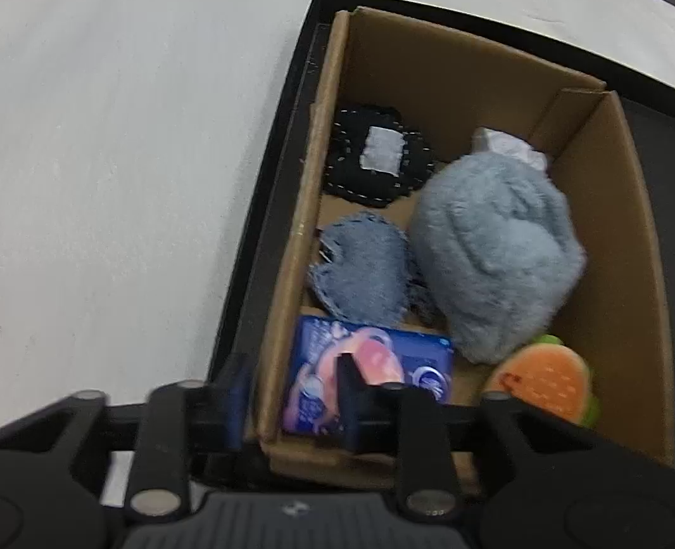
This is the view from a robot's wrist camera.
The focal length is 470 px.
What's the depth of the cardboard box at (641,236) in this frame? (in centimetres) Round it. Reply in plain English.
Depth: 18 cm.
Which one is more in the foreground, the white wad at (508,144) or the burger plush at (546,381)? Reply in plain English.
The closer one is the burger plush.
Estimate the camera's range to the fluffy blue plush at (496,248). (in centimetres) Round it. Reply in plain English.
Close to 18 cm.
